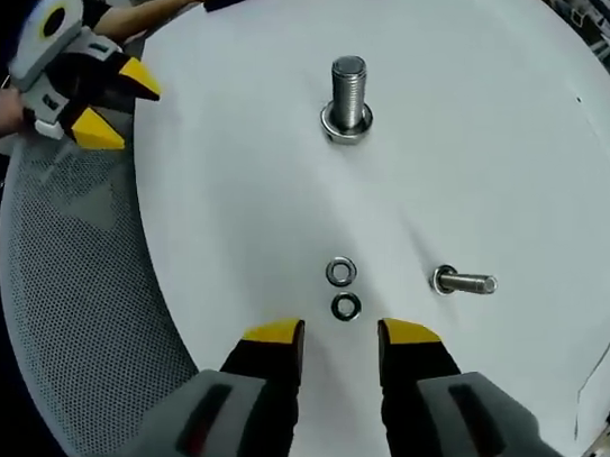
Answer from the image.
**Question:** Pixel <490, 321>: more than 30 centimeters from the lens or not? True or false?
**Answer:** False

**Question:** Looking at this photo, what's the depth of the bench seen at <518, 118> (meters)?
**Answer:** The depth is 0.147 meters.

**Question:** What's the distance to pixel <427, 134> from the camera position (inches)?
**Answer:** Pixel <427, 134> sits about 6.3 inches away.

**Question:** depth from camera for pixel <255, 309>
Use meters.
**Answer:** I'd say 0.159 meters.

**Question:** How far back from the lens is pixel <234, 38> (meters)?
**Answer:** Roughly 0.214 meters from the viewpoint.

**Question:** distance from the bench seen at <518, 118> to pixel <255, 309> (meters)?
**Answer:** About 0.302 meters apart.

